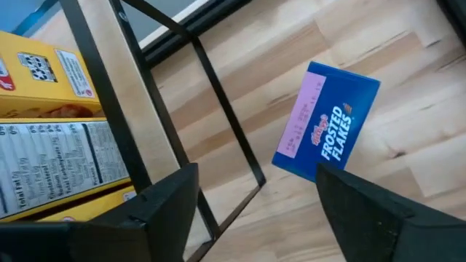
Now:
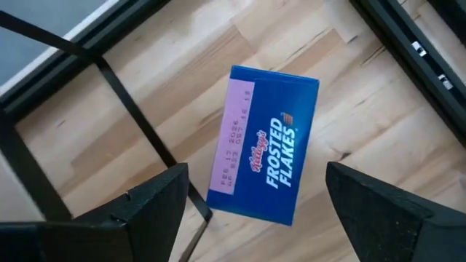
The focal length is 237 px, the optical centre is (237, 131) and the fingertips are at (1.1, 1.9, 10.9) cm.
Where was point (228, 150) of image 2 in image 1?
[296, 125]
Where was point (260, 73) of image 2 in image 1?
[331, 70]
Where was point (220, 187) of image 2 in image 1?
[285, 151]
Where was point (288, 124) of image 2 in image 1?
[347, 112]
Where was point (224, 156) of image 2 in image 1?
[292, 129]
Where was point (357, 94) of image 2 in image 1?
[426, 98]
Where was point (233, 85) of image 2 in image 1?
[308, 77]
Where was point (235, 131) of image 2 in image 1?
[304, 112]
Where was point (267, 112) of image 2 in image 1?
[332, 101]
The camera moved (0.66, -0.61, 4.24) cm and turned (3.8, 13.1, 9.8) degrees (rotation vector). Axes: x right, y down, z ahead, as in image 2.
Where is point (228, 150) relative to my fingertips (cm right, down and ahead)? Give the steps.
Match in image 1: (296, 125)
Lens distortion: small
Without the rotation = (296, 125) rotated by (-3.8, -13.1, -9.8) degrees = (240, 136)
Parallax in y = 136 - 150 = -14 px
Pixels from centre = 136 - 131 = 5 px
Depth = (focal length * move down - pixels from centre * move ahead) / parallax = (237 * (-0.61) - 5 * 4.24) / (-14) = (-144.57 - 21.2) / (-14) = -165.77 / (-14) = 11.8 cm
Right of the camera = (x - centre x) * depth / focal length = (228 - 237) * 11.8 / 237 = -0.4 cm
Down from the camera = (y - centre y) * depth / focal length = (150 - 131) * 11.8 / 237 = 0.9 cm
From the fingertips = (right, down, depth) - fingertips = (-0.4, 0.9, 11.8) - (1.1, 1.9, 10.9) = (-1.5, -1.0, 0.9) cm
Between the fingers? maybe
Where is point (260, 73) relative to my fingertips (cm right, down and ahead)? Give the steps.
Match in image 1: (331, 70)
Lens distortion: small
Without the rotation = (331, 70) rotated by (-3.8, -13.1, -9.8) degrees = (262, 80)
Parallax in y = 80 - 73 = 7 px, too small to triangulate
Estimated depth: about 11.4 cm
Right of the camera = (x - centre x) * depth / focal length = (260 - 237) * 11.4 / 237 = 1.1 cm
Down from the camera = (y - centre y) * depth / focal length = (73 - 131) * 11.4 / 237 = -2.8 cm
From the fingertips = (right, down, depth) - fingertips = (1.1, -2.8, 11.4) - (1.1, 1.9, 10.9) = (0.0, -4.7, 0.5) cm
Between the fingers? no
